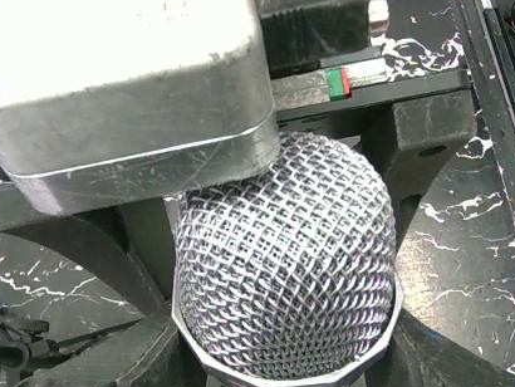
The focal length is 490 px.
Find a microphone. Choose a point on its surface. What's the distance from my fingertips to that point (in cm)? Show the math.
Where the fingertips would meet: at (285, 295), depth ≈ 14.9 cm
Microphone: at (289, 294), depth ≈ 8.5 cm
Forward = object depth - fingertip depth = 8.5 - 14.9 = -6.4 cm
Right of the fingertips ≈ 0.1 cm
Down from the fingertips ≈ -0.8 cm
Straight-line distance = sqrt(forward^2 + right^2 + down^2) = sqrt((-6.4)^2 + 0.1^2 + (-0.8)^2) = 6.5 cm
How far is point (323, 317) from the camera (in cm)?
8.7
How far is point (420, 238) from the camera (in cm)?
46.9
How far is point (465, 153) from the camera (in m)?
0.494
